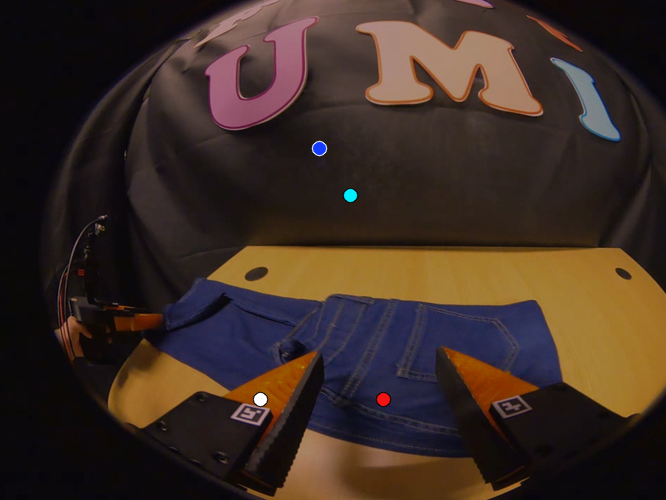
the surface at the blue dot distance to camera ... 38.9 centimeters
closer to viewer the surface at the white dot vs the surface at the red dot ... The surface at the white dot
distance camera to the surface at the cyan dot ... 43.6 centimeters
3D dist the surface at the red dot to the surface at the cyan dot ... 39.2 centimeters
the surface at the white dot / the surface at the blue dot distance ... 42.7 centimeters
